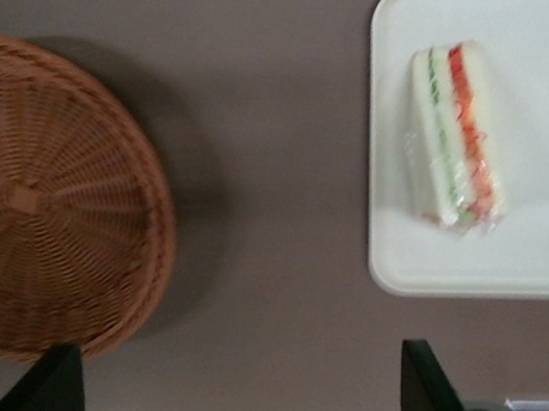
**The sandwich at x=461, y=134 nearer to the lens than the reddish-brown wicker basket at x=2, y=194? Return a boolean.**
True

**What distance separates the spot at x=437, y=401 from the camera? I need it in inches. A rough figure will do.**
5 inches.

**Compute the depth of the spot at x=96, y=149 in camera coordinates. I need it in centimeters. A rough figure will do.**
48 centimeters.

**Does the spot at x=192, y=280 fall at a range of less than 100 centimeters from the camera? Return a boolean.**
True

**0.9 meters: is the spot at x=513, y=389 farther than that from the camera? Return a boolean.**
False

